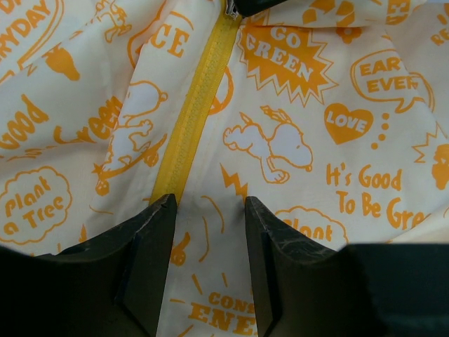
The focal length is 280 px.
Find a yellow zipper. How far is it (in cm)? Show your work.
Position in the image: (183, 144)
Edge pixels: (166, 193), (228, 16)
Size in pixels = sqrt((228 - 166)^2 + (193 - 16)^2) = 188 px
True size ≈ 9.6 cm
Depth = focal length * true size / size in pixels = 280 * 9.6 / 188 = 14.3 cm
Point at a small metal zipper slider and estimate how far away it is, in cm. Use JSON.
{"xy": [233, 12], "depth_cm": 14.3}
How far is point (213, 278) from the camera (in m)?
0.141
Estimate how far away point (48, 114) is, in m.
0.122
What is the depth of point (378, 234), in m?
0.148
